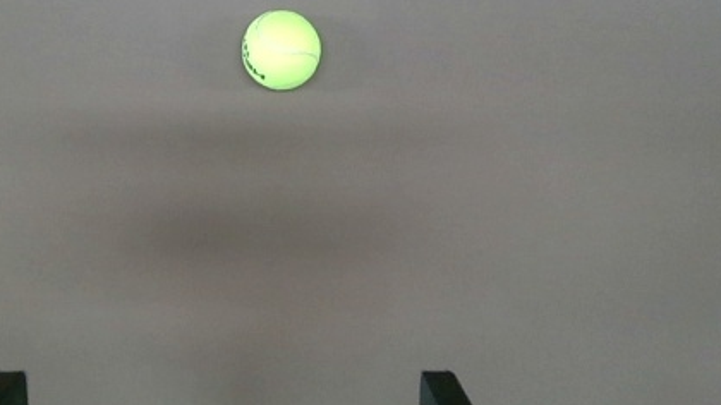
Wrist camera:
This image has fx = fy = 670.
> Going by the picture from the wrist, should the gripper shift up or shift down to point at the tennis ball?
up
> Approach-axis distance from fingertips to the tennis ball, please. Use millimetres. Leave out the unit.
375
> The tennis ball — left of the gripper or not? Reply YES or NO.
NO
